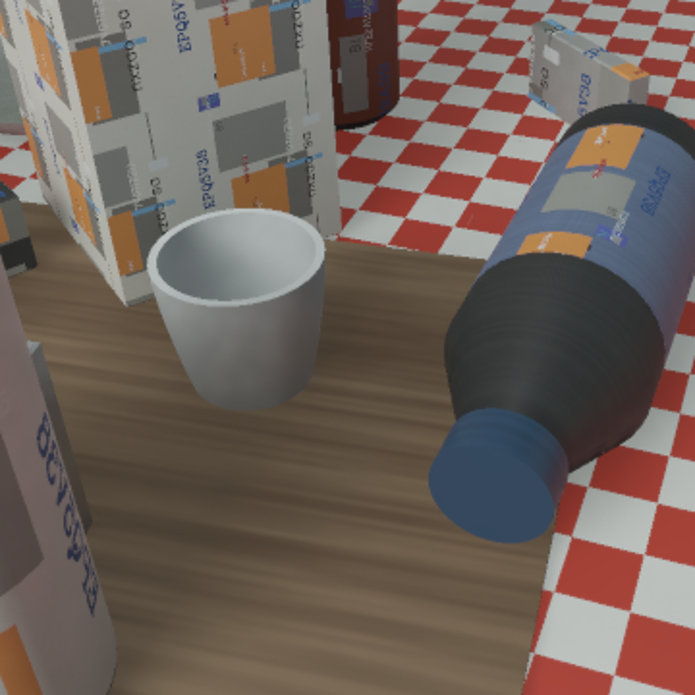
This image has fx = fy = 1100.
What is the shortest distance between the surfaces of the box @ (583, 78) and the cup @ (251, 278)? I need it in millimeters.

159

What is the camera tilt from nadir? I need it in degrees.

52

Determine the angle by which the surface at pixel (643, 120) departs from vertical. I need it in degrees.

85

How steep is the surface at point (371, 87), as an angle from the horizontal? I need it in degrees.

90

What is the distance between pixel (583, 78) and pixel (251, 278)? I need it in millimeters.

177

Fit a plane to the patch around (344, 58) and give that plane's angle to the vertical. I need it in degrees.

0

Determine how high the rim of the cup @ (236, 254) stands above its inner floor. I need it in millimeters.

37

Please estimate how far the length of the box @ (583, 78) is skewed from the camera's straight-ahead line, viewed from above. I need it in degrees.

25

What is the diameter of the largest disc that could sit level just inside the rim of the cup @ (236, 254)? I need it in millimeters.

44

